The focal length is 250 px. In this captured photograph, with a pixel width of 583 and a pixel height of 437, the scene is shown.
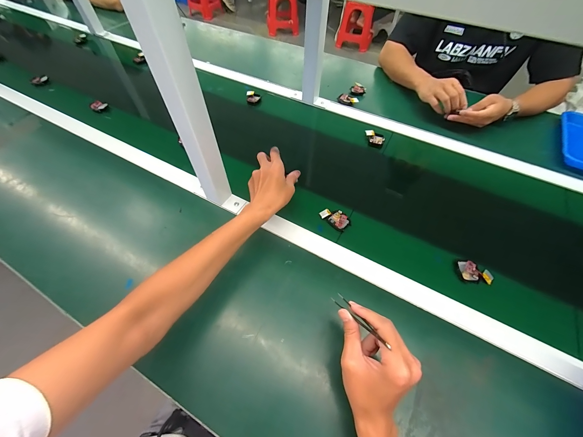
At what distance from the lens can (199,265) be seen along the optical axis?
13.72 inches

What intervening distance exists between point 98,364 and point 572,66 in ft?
4.042

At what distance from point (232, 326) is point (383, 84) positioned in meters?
0.851

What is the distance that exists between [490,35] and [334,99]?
493 millimetres

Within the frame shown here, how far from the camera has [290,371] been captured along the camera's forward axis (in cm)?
36.6

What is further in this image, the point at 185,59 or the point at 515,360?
the point at 515,360

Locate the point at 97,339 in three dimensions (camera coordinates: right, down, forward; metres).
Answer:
(-0.202, 0.126, 0.255)

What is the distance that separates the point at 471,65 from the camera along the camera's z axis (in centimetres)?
80.7

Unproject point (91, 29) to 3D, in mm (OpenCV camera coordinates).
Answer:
(-804, -763, 992)

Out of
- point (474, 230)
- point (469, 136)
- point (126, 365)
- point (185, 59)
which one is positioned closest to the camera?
point (126, 365)

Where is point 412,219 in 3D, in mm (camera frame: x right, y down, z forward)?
(704, 7, 1431)

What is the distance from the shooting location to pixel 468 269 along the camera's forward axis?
1.463 ft

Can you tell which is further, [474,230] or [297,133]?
[474,230]

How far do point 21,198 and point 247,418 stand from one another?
638 mm

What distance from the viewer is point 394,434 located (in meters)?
0.289

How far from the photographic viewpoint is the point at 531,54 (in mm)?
745

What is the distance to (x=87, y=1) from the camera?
35.90 inches

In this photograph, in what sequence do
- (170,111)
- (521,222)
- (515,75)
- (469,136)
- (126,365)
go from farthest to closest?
(521,222) > (515,75) > (469,136) > (170,111) > (126,365)

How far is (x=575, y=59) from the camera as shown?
689 millimetres

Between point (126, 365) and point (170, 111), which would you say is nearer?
point (126, 365)

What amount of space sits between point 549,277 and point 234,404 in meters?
1.235

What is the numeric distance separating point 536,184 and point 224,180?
1219 mm

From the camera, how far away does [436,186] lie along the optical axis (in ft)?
4.380
